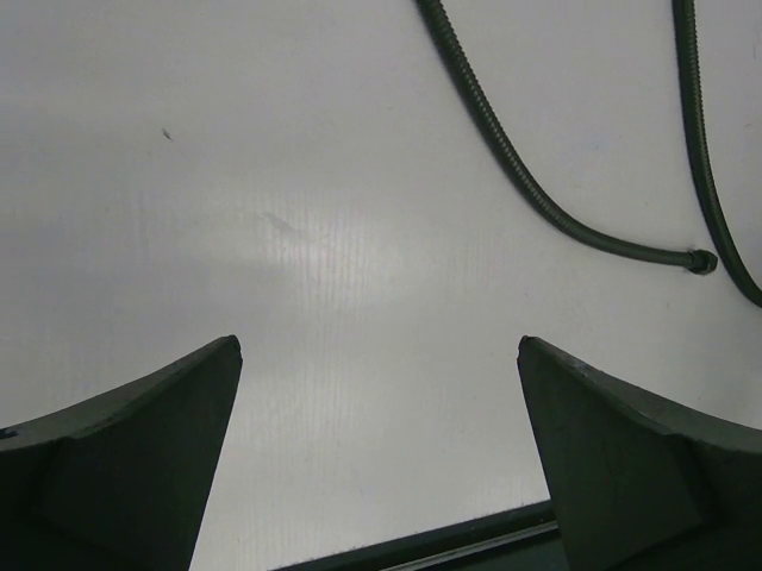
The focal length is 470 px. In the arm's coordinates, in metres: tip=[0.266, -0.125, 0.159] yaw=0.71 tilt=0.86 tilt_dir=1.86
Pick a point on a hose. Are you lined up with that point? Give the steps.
Hose: at (524, 192)
Spot straight below the gripper: (276, 294)
Offset right in the image ~ 0.183 m
Offset up in the image ~ 0.067 m
Image right, in the arm's axes = (cos(yaw), sin(yaw)) = (cos(0.71), sin(0.71)) = (0.758, 0.652)
Image up, in the arm's axes = (-sin(yaw), cos(yaw)) = (-0.652, 0.758)
Move = offset right * image right + offset up * image up = 0.183 * (0.758, 0.652) + 0.067 * (-0.652, 0.758) = (0.095, 0.170) m
New position = tip + move = (0.266, -0.125) + (0.095, 0.170) = (0.361, 0.045) m
Distance to move = sqrt(0.095**2 + 0.170**2) = 0.195 m
Lined up (within 0.02 m)? 0.195 >= 0.02, so no
